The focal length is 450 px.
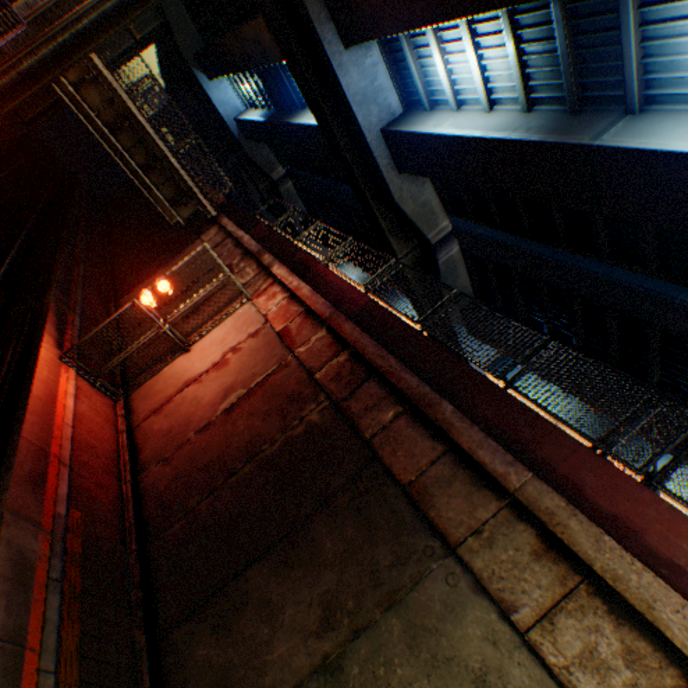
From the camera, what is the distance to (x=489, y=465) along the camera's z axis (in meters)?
6.14

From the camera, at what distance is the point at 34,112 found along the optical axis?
114 ft

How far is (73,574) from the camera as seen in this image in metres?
6.78

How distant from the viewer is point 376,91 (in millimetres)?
18959

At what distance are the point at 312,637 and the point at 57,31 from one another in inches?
711

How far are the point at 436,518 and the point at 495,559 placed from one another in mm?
941

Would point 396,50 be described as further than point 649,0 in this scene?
Yes

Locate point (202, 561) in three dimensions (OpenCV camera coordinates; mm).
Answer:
(-2477, 3827, 7627)

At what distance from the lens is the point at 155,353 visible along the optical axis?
14.3m

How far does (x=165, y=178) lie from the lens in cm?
2110

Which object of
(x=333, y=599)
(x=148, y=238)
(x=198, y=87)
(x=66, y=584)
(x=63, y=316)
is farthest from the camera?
(x=198, y=87)

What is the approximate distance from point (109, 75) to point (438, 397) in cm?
1787

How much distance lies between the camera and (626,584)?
14.9 ft

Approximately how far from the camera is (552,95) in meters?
13.3

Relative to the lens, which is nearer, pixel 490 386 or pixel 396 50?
pixel 490 386

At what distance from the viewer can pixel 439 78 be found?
16889 mm

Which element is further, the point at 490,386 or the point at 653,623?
the point at 490,386

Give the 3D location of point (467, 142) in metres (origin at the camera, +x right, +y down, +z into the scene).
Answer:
(4.17, -6.79, 15.46)

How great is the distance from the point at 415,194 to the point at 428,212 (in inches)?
48.8

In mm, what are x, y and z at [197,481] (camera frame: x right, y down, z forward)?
(-3065, 2874, 9144)

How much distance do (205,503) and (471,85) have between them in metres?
15.8

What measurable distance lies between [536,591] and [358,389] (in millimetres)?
4558

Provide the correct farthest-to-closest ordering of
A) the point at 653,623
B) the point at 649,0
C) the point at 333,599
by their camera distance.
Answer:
the point at 649,0 → the point at 333,599 → the point at 653,623
